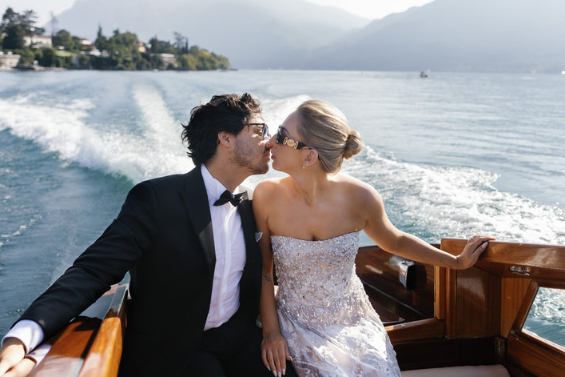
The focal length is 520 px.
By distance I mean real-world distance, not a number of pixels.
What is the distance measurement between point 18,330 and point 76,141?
9.94 metres

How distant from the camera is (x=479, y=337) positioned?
7.42 ft

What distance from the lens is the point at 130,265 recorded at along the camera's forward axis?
183cm

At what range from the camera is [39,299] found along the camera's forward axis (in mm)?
1502

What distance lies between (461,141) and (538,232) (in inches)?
306

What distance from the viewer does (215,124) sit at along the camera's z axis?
7.24ft

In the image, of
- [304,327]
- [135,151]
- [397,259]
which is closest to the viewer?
[304,327]

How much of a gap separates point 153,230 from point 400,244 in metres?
1.08

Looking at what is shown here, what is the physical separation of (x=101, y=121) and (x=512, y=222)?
10.5 m

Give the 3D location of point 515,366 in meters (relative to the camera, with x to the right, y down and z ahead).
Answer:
(0.99, 0.75, 2.16)

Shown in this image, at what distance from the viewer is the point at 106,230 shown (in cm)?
184

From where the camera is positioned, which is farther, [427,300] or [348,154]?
[427,300]

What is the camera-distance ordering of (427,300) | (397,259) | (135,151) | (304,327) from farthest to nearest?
(135,151) → (397,259) → (427,300) → (304,327)

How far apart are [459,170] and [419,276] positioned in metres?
7.19

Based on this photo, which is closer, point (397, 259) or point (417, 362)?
point (417, 362)

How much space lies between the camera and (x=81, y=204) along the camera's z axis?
7392 mm

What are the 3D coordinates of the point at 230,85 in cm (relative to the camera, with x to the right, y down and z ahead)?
(-262, -523, 2616)

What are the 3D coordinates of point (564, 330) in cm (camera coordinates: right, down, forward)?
(208, 104, 374)

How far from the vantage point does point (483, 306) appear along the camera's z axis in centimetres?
223

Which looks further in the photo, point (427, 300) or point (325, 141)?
point (427, 300)

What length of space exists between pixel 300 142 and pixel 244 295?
686 mm

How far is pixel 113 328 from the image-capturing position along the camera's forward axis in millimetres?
1554

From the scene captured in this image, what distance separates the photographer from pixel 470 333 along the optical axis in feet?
7.43
